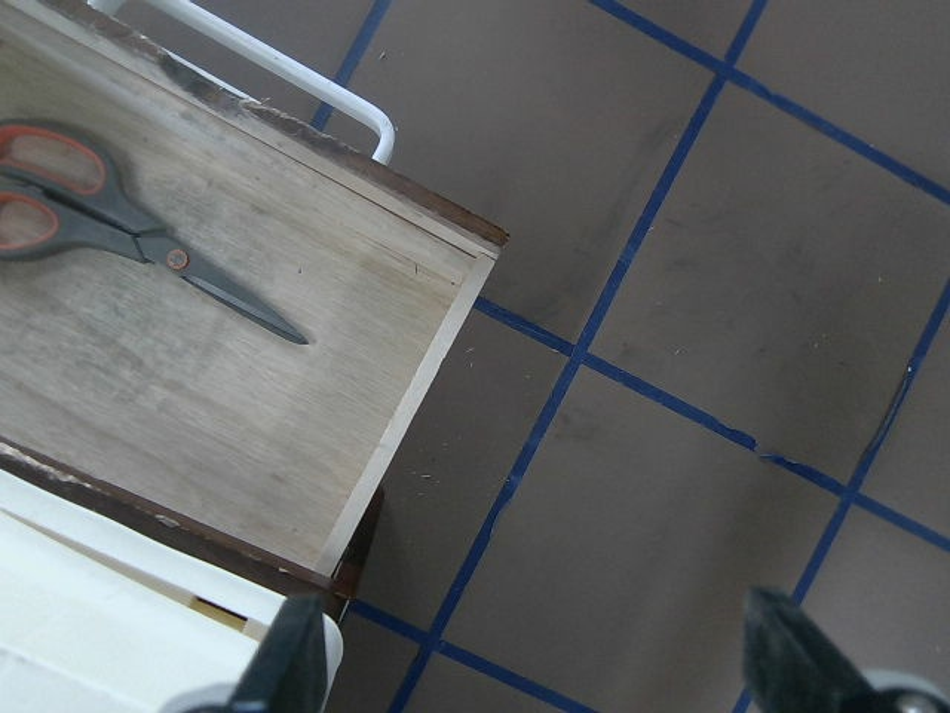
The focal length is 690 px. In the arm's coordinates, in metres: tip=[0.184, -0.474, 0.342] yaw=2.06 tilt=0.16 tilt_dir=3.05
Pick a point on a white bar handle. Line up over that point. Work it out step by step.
White bar handle: pixel (374, 119)
Where the gripper would land: (457, 453)
Offset right in the picture ≈ -0.046 m
Offset up in the picture ≈ 0.190 m
Picture right, in the arm's axes = (cos(yaw), sin(yaw)) = (cos(2.06), sin(2.06)) = (-0.470, 0.883)
Picture up, in the arm's axes = (-sin(yaw), cos(yaw)) = (-0.883, -0.470)
Move = offset right × picture right + offset up × picture up = -0.046 × (-0.470, 0.883) + 0.190 × (-0.883, -0.470) = (-0.146, -0.130) m
Goal = tip + move = (0.184, -0.474) + (-0.146, -0.130) = (0.038, -0.604) m
Length of the move = √((-0.146)² + (-0.130)²) = 0.195 m
Already lined up (within 0.02 m)? 0.195 ≥ 0.02, so no
